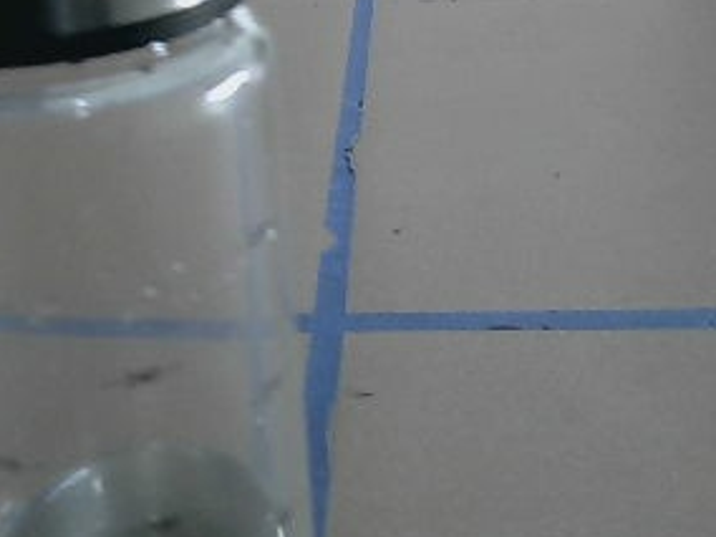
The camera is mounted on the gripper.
* **the spot at pixel (676, 160) camera range:** 17.9 inches
* **estimated depth of the spot at pixel (207, 271):** 5.7 inches
* **the spot at pixel (611, 76) camera range:** 21.1 inches
